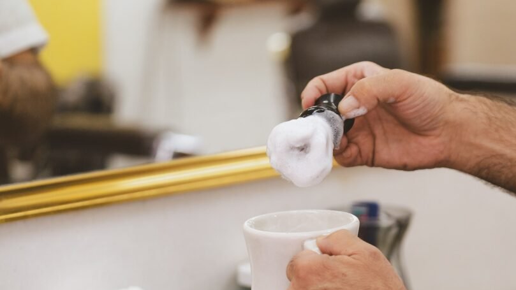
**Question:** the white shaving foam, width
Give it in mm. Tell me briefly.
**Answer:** Width-wise, the white shaving foam comes in at 57 millimetres.

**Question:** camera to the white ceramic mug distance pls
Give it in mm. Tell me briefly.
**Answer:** From the lens, the white ceramic mug is about 933 millimetres away.

